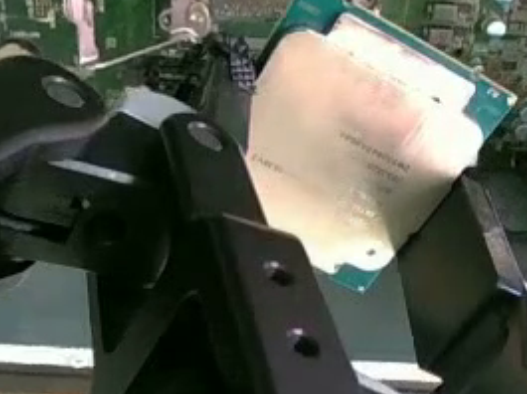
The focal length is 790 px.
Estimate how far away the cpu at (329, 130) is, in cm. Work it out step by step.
Actual span ≈ 4.3 cm
Edge pixels: (254, 86), (443, 197)
Span in the image = sqrt((443 - 254)^2 + (197 - 86)^2) = 219 px
Depth = focal length * actual span / span in the image = 790 * 4.3 / 219 = 15.5 cm
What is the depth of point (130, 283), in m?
0.115
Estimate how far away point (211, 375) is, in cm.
8.2
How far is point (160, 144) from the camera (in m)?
0.118
